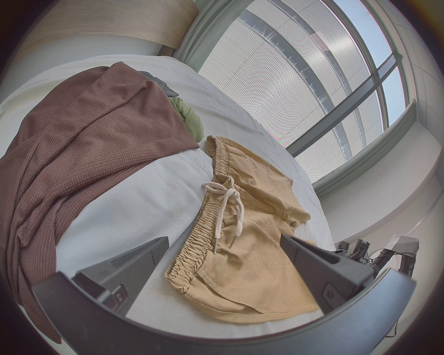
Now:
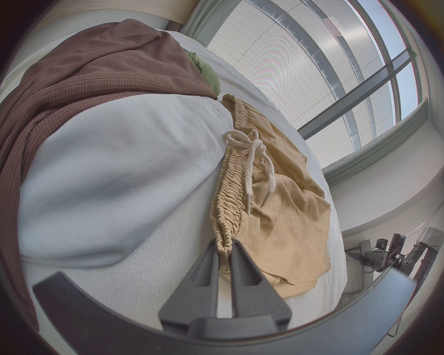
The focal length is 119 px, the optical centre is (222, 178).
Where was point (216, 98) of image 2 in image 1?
[197, 147]
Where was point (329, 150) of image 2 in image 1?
[321, 162]
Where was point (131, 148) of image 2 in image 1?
[131, 222]
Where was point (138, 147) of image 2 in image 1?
[135, 220]
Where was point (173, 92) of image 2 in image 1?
[157, 158]
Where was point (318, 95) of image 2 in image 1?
[307, 111]
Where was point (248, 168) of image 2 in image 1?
[219, 215]
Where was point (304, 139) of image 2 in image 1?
[295, 155]
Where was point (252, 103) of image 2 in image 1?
[238, 132]
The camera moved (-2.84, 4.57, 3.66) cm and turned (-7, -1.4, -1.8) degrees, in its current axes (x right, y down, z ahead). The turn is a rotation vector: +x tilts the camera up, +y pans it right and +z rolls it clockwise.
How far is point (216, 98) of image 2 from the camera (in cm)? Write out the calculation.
Same point in image 1: (197, 147)
Lens distortion: too large to triangulate
Depth: about 17.6 cm
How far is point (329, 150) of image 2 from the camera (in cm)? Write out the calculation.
Same point in image 1: (321, 162)
Lens distortion: too large to triangulate
Depth: about 122.7 cm
